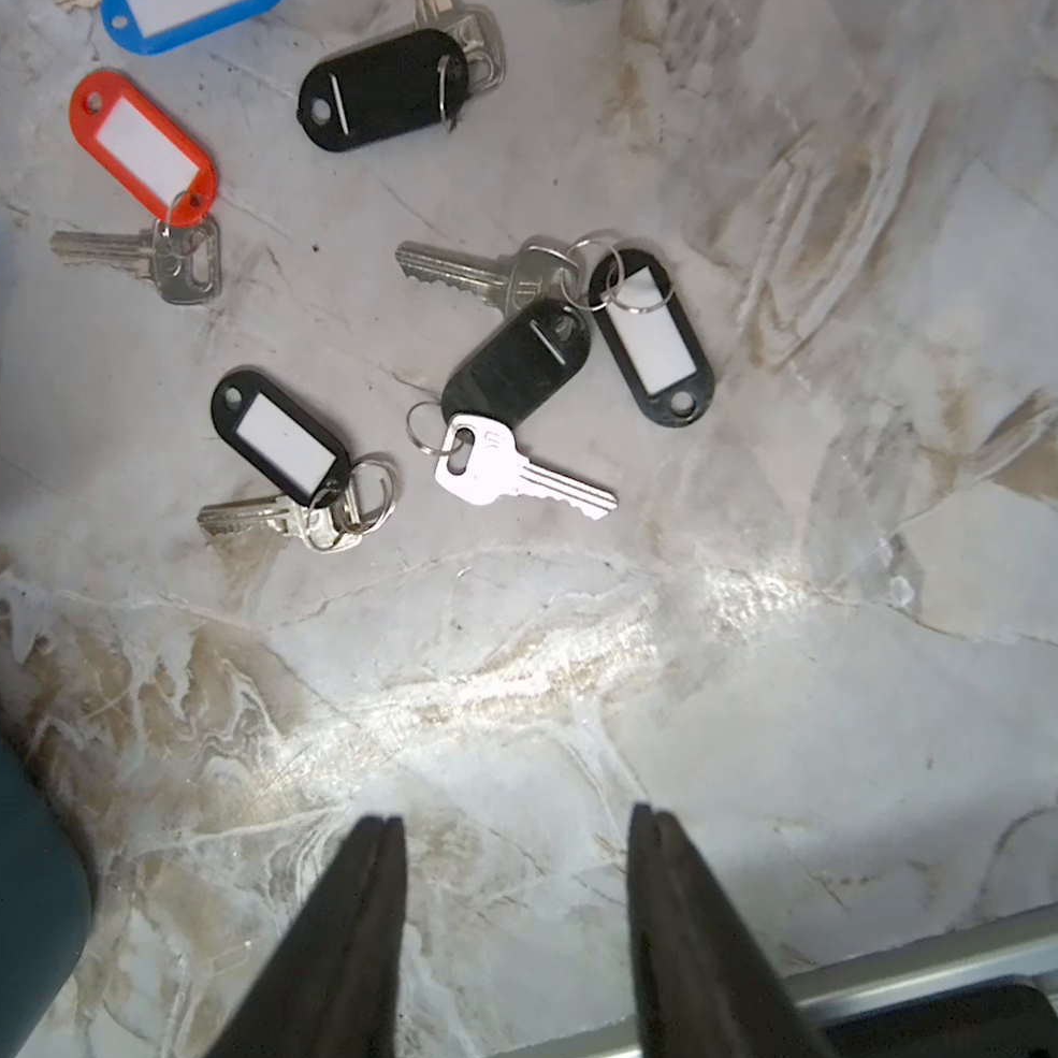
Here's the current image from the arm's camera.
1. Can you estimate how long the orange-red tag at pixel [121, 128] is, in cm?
5.0cm.
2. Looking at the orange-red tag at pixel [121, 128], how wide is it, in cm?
2.2cm.
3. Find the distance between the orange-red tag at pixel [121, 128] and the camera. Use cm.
20.3cm.
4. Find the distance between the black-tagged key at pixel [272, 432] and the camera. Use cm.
21.4cm.
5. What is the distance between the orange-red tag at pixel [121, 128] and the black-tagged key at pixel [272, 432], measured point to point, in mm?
89mm.
